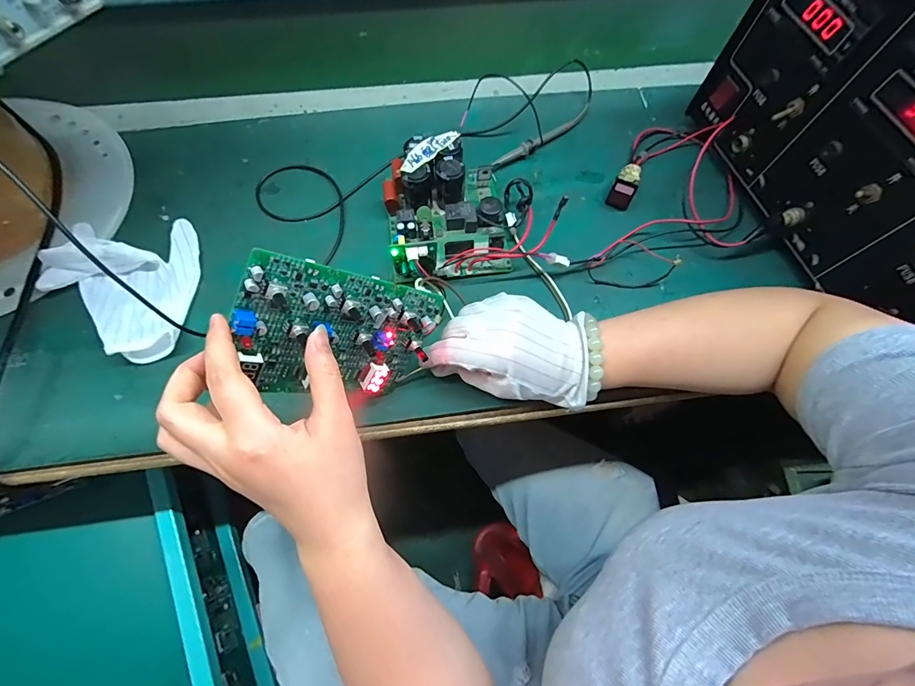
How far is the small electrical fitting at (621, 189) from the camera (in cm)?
44.7
